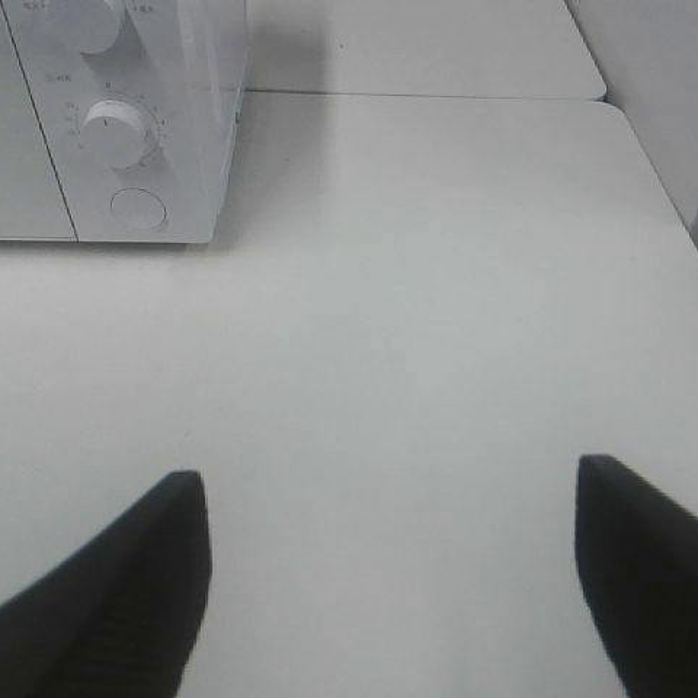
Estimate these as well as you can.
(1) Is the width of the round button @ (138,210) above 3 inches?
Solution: no
